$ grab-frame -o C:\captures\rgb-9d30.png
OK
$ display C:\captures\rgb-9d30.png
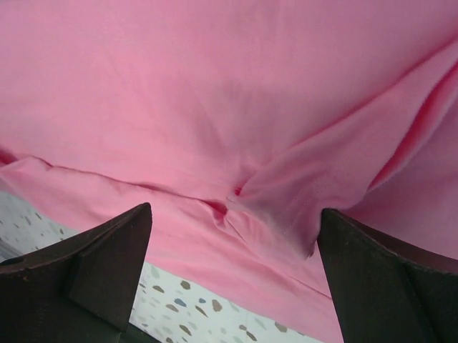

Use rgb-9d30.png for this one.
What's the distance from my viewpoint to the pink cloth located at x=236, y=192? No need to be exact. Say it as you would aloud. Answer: Nineteen centimetres
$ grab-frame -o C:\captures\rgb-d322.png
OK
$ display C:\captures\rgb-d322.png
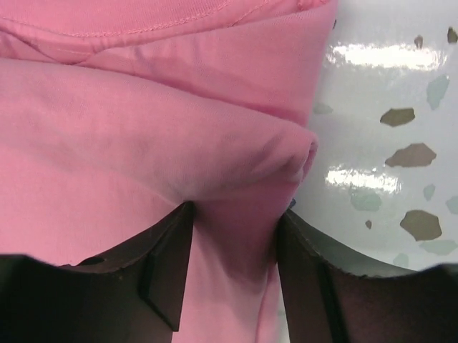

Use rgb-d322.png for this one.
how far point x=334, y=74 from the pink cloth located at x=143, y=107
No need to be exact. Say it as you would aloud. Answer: Eight centimetres
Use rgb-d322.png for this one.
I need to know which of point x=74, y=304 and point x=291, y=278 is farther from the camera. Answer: Point x=291, y=278
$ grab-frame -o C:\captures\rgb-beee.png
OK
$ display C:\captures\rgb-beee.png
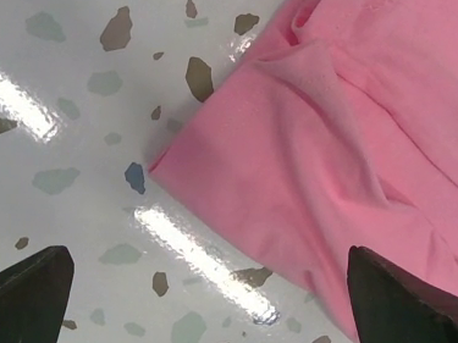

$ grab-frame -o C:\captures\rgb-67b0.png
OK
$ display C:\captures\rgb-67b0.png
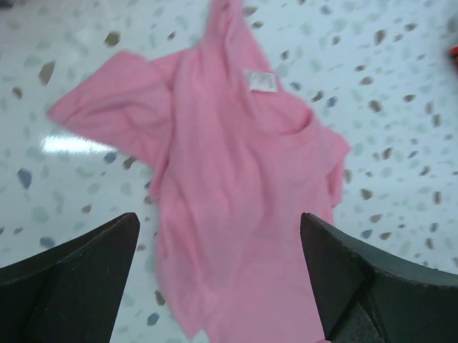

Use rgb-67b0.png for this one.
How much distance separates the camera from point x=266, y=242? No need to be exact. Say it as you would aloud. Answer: Thirty-six centimetres
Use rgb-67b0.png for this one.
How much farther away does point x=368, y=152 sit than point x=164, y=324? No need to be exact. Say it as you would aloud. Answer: Seven centimetres
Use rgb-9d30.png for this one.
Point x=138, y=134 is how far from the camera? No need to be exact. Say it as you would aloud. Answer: Twenty-two centimetres
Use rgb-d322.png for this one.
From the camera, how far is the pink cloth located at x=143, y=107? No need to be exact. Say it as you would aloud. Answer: Eleven centimetres
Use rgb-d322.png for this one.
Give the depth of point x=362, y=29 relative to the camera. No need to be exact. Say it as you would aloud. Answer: Eleven centimetres
